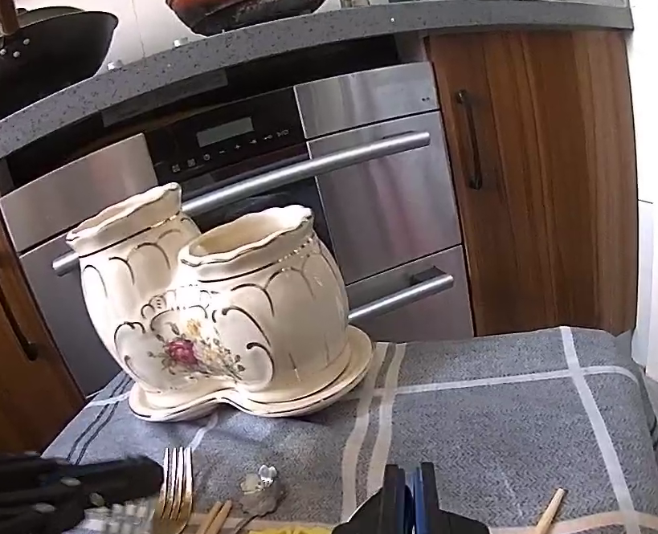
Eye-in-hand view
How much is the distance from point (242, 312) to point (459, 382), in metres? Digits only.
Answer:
0.138
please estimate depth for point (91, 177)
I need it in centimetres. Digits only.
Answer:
54.5
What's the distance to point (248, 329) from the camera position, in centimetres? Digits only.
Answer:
26.0
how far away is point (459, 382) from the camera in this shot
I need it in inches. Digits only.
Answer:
11.4
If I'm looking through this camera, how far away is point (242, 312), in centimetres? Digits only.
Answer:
25.8
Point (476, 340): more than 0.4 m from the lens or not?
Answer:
No
